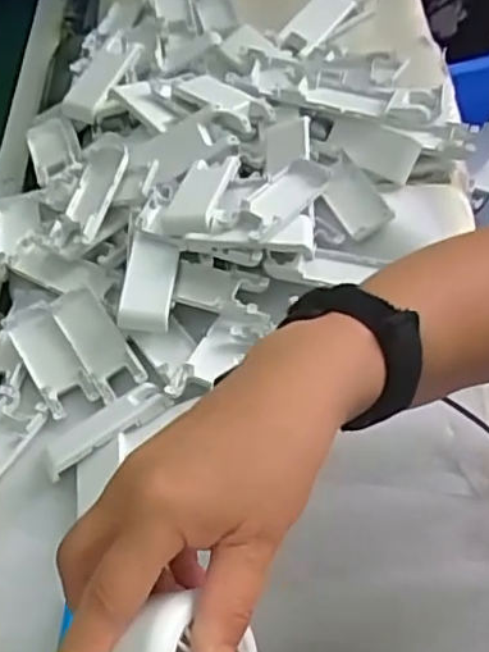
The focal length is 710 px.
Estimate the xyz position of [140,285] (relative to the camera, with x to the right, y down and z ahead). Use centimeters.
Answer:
(-7.8, -2.5, 57.0)

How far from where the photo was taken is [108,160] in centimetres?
66.1

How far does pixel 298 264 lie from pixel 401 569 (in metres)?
0.255

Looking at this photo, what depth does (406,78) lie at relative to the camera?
71.5 cm

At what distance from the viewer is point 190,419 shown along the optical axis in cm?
28.6

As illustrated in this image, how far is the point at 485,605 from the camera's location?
39.9 centimetres

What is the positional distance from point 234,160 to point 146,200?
82 millimetres

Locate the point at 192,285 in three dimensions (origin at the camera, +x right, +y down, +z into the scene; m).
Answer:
(-0.039, -0.026, 0.589)

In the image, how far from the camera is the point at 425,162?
2.137 ft

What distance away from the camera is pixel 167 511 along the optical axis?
0.247 metres

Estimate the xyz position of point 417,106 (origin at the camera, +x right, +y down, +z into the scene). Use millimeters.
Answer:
(156, -184, 683)

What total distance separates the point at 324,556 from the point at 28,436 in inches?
9.73

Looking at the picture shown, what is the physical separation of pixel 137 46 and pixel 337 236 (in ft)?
1.093

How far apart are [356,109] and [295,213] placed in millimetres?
131

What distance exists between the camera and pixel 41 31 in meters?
0.928

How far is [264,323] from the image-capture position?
1.838 ft

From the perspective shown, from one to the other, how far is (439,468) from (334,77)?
38.0 cm

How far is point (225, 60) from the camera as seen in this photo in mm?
725
